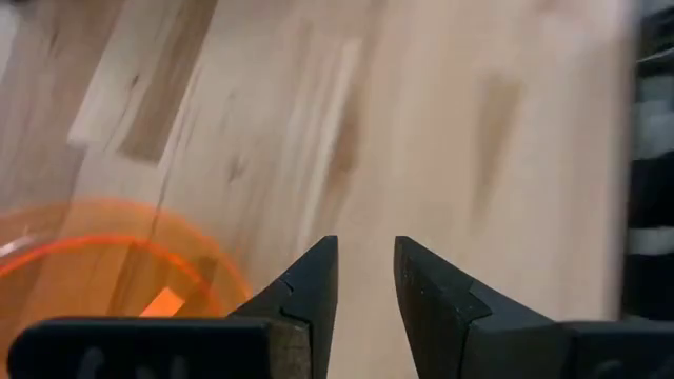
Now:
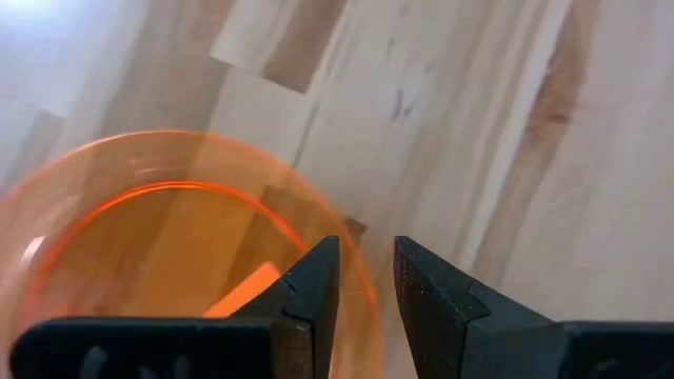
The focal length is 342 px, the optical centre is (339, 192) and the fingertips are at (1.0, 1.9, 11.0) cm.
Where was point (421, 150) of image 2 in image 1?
[255, 197]
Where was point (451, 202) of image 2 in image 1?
[281, 229]
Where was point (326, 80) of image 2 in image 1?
[175, 153]
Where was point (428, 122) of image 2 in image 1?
[257, 178]
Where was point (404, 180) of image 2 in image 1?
[245, 218]
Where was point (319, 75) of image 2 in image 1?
[168, 149]
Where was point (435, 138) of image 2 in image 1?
[264, 188]
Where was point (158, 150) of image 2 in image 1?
[26, 220]
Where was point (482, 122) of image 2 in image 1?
[296, 174]
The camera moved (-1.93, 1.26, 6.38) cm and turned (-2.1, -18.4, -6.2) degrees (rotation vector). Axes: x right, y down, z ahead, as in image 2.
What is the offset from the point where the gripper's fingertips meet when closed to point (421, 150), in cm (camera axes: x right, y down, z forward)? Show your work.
Match in image 1: (255, 197)
Lens distortion: small
Corrected for the turn = (255, 197) rotated by (2.1, 18.4, 6.2) degrees = (367, 181)
Shift in x = 367 - 421 = -54 px
Pixels from centre = 367 - 339 = 28 px
Depth = (focal length * move right - pixels from centre * move ahead) / shift = (342 * (-1.93) - 28 * 6.38) / (-54) = (-660.06 - 178.64) / (-54) = -838.7 / (-54) = 15.5 cm
Right of the camera = (x - centre x) * depth / focal length = (421 - 339) * 15.5 / 342 = 3.7 cm
Down from the camera = (y - centre y) * depth / focal length = (150 - 192) * 15.5 / 342 = -1.9 cm
From the fingertips = (right, down, depth) - fingertips = (3.7, -1.9, 15.5) - (1.0, 1.9, 11.0) = (2.7, -3.8, 4.5) cm
Between the fingers? no
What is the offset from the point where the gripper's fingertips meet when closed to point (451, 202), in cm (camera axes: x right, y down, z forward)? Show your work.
Match in image 1: (281, 229)
Lens distortion: small
Corrected for the turn = (281, 229) rotated by (2.1, 18.4, 6.2) degrees = (389, 216)
Shift in x = 389 - 451 = -62 px
Pixels from centre = 389 - 339 = 50 px
Depth = (focal length * move right - pixels from centre * move ahead) / shift = (342 * (-1.93) - 50 * 6.38) / (-62) = (-660.06 - 319) / (-62) = -979.06 / (-62) = 15.8 cm
Right of the camera = (x - centre x) * depth / focal length = (451 - 339) * 15.8 / 342 = 5.2 cm
Down from the camera = (y - centre y) * depth / focal length = (202 - 192) * 15.8 / 342 = 0.5 cm
From the fingertips = (right, down, depth) - fingertips = (5.2, 0.5, 15.8) - (1.0, 1.9, 11.0) = (4.2, -1.4, 4.8) cm
Between the fingers? no
